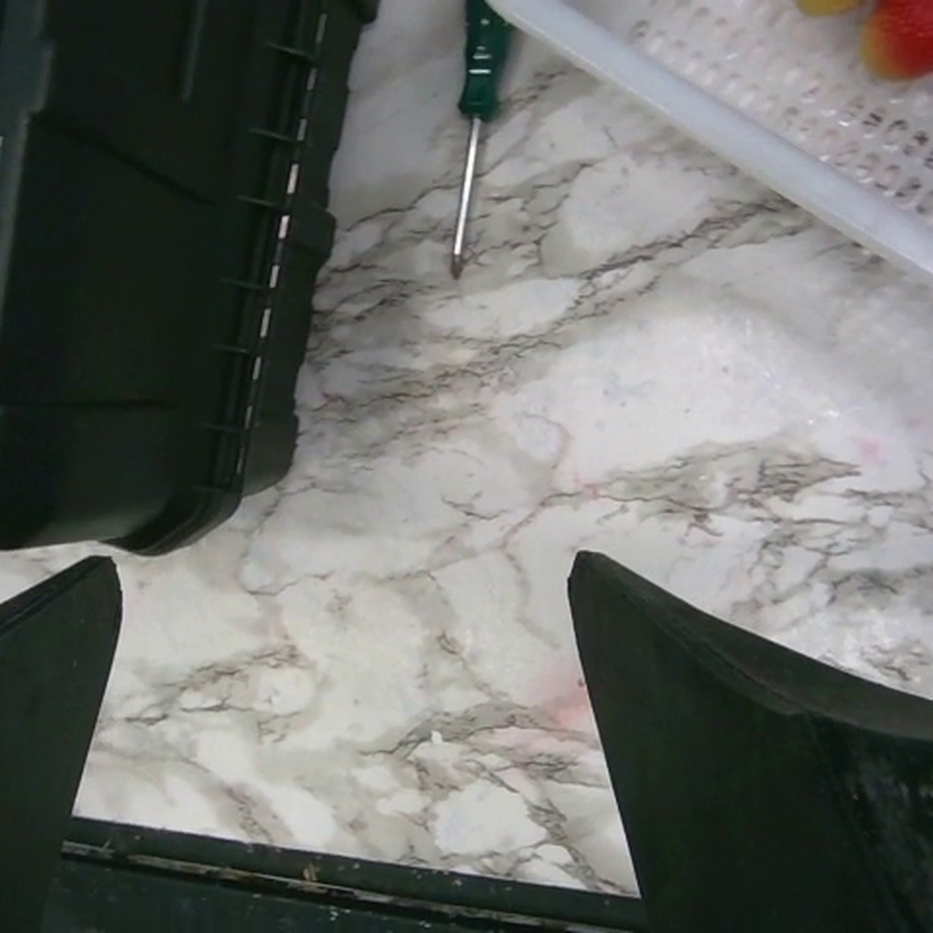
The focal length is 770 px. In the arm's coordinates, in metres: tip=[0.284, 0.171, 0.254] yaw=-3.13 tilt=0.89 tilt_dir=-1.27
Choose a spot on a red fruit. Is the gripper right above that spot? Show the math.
Red fruit: at (910, 37)
Spot straight below the gripper: (526, 496)
Error right in the image ≈ 0.149 m
Error up in the image ≈ 0.175 m
Image right, in the arm's axes = (cos(yaw), sin(yaw)) = (cos(-3.13), sin(-3.13)) = (-1.000, -0.012)
Image up, in the arm's axes = (-sin(yaw), cos(yaw)) = (0.012, -1.000)
Move = error right × image right + error up × image up = 0.149 × (-1.000, -0.012) + 0.175 × (0.012, -1.000) = (-0.147, -0.177) m
Target = tip + move = (0.284, 0.171) + (-0.147, -0.177) = (0.137, -0.006) m
Length of the move = √((-0.147)² + (-0.177)²) = 0.230 m
Lined up (within 0.02 m)? 0.230 ≥ 0.02, so no
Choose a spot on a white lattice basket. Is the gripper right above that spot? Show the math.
White lattice basket: at (764, 82)
Spot straight below the gripper: (526, 496)
Error right in the image ≈ 0.105 m
Error up in the image ≈ 0.181 m
Image right, in the arm's axes = (cos(yaw), sin(yaw)) = (cos(-3.13), sin(-3.13)) = (-1.000, -0.012)
Image up, in the arm's axes = (-sin(yaw), cos(yaw)) = (0.012, -1.000)
Move = error right × image right + error up × image up = 0.105 × (-1.000, -0.012) + 0.181 × (0.012, -1.000) = (-0.103, -0.182) m
Target = tip + move = (0.284, 0.171) + (-0.103, -0.182) = (0.181, -0.011) m
Length of the move = √((-0.103)² + (-0.182)²) = 0.209 m
Lined up (within 0.02 m)? 0.209 ≥ 0.02, so no
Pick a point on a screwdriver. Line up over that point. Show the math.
Screwdriver: at (488, 34)
Spot straight below the gripper: (526, 496)
Error right in the image ≈ -0.012 m
Error up in the image ≈ 0.214 m
Image right, in the arm's axes = (cos(yaw), sin(yaw)) = (cos(-3.13), sin(-3.13)) = (-1.000, -0.012)
Image up, in the arm's axes = (-sin(yaw), cos(yaw)) = (0.012, -1.000)
Move = error right × image right + error up × image up = -0.012 × (-1.000, -0.012) + 0.214 × (0.012, -1.000) = (0.015, -0.214) m
Target = tip + move = (0.284, 0.171) + (0.015, -0.214) = (0.299, -0.043) m
Length of the move = √(0.015² + (-0.214)²) = 0.215 m
Lined up before moving (within 0.02 m)? 0.215 ≥ 0.02, so no
